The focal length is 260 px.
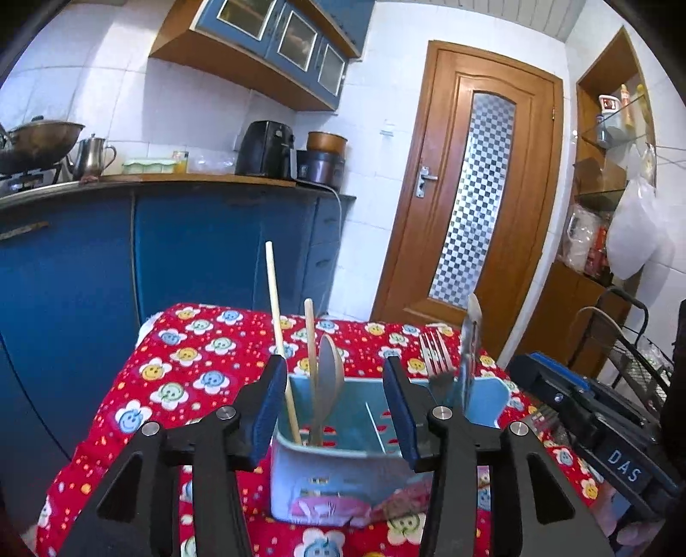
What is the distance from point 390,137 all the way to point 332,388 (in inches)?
60.46

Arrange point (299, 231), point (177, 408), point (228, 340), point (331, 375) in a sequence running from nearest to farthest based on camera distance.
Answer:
point (331, 375) → point (177, 408) → point (228, 340) → point (299, 231)

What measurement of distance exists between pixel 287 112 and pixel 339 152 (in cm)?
50.2

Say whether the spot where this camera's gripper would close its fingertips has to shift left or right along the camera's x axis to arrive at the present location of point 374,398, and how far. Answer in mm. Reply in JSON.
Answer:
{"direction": "right", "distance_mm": 27}

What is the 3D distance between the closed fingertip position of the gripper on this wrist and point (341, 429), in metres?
0.088

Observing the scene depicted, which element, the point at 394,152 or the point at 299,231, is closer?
the point at 299,231

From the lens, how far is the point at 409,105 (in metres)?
1.202

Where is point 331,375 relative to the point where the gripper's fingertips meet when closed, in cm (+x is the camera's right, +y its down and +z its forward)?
(-0.3, 0.9, 0.8)

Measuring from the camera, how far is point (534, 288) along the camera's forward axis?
1.177 metres

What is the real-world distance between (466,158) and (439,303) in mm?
853

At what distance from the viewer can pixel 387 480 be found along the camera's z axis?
0.406 ft

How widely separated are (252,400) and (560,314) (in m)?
1.307

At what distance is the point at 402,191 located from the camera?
1376 millimetres

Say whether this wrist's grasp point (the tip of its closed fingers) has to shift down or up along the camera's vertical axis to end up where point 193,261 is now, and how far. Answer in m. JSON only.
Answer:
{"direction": "up", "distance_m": 0.122}

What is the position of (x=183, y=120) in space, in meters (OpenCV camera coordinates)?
(-0.664, -0.748, 0.820)

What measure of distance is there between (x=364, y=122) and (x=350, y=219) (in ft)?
2.017

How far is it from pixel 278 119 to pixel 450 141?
102.1 centimetres

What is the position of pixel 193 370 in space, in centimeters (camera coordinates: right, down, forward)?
(-17.0, 9.1, 27.2)

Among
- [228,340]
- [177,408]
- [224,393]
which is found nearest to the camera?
[177,408]

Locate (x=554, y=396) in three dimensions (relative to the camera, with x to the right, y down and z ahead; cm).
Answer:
(11.6, 5.5, 9.8)

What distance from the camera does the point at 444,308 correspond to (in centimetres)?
145.7

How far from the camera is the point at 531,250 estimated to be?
1.163 metres

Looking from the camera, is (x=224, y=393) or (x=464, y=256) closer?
(x=224, y=393)

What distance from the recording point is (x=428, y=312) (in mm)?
1504

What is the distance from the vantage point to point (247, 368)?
0.302 m

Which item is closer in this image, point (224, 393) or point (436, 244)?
point (224, 393)

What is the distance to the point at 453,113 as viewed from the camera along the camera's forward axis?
1.124 metres
